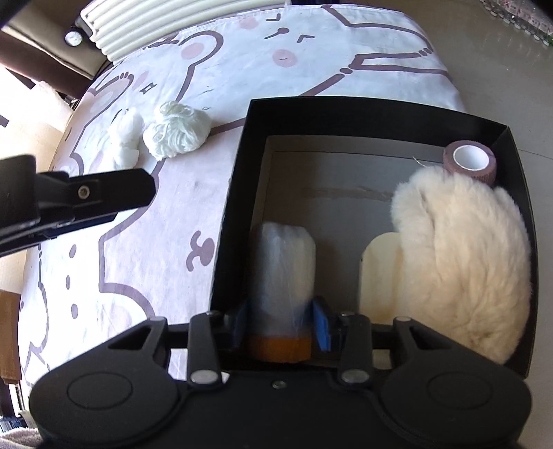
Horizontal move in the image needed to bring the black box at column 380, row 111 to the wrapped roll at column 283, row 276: left.
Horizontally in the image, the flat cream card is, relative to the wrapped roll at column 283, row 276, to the right.
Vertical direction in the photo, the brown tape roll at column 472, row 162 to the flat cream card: down.
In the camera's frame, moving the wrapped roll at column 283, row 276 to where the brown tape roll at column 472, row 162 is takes 5.4 in to the right, 3.0 in up and 0.3 in forward.
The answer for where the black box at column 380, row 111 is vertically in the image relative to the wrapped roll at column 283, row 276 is up.
